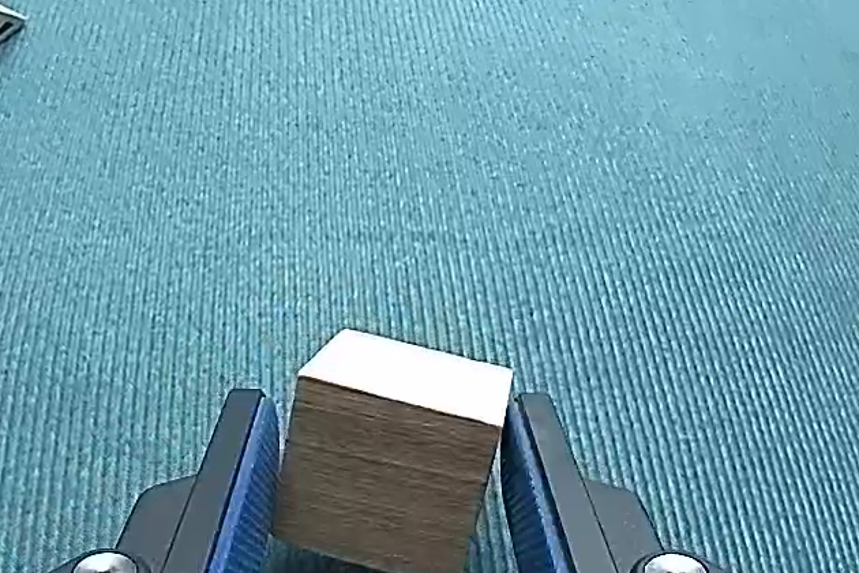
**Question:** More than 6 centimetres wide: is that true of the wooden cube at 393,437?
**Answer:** No

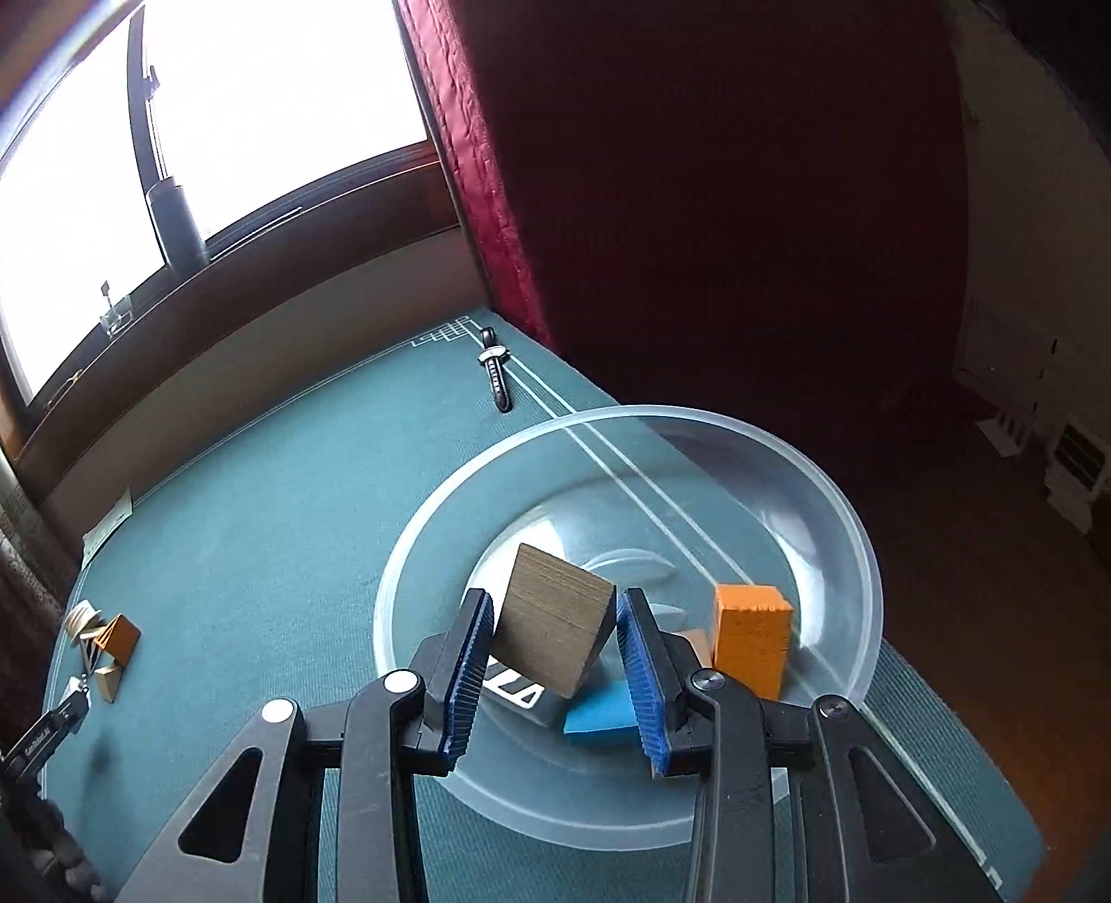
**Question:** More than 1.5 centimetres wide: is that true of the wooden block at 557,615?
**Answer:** Yes

